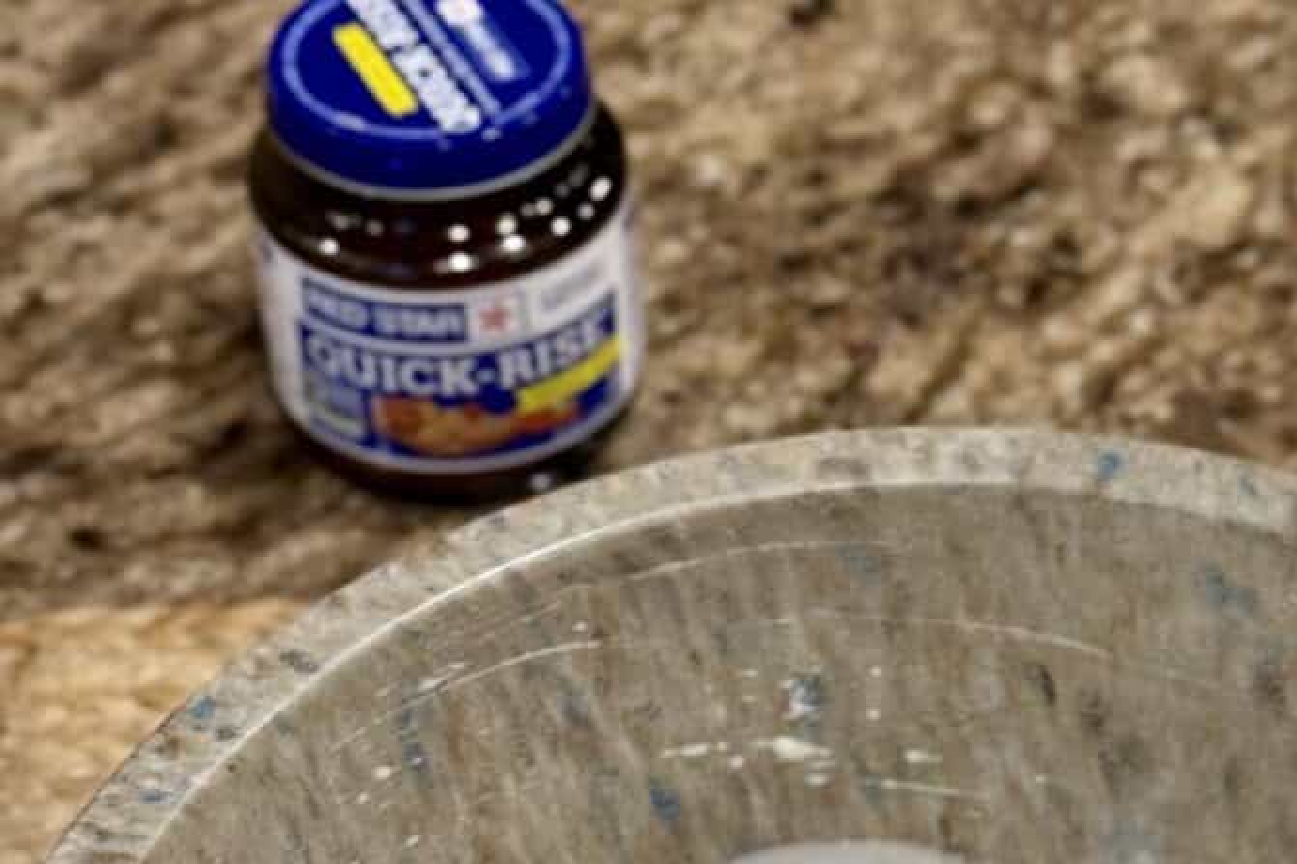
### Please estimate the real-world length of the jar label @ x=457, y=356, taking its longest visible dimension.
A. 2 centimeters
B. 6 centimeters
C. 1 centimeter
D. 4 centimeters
B

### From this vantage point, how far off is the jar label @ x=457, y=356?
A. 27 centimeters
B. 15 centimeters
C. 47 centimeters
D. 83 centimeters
D

